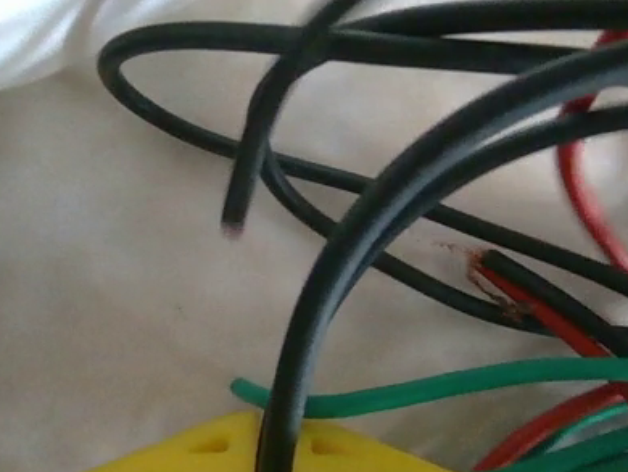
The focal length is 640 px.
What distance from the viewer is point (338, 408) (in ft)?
0.33

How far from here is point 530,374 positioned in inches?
3.88

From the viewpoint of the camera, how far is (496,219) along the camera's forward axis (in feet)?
0.37

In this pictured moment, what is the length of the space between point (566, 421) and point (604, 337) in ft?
0.05

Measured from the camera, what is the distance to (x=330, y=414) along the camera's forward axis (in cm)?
9.9

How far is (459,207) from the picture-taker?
0.11 meters

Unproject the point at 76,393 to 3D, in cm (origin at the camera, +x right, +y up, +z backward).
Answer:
(-3.8, -2.5, -9.9)

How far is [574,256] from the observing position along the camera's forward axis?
0.11 metres

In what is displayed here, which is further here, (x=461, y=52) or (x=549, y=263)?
(x=549, y=263)

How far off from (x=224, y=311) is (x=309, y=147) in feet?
0.10

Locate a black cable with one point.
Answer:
(316,306)

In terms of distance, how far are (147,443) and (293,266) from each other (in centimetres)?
3.7

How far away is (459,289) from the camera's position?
0.11m

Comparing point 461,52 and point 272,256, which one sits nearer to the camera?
point 461,52

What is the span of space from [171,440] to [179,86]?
0.186 ft

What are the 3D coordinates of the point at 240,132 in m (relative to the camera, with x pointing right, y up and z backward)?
(-0.012, 0.017, -0.106)

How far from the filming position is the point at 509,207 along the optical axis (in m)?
0.11
